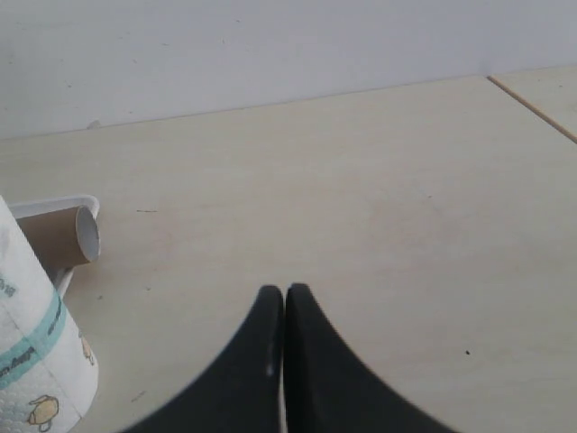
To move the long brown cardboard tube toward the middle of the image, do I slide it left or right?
Right.
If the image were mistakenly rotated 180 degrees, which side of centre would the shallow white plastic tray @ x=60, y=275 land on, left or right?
Right.
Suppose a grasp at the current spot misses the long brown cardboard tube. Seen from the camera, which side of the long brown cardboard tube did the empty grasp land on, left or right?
Right.
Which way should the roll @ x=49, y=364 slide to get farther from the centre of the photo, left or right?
Left.
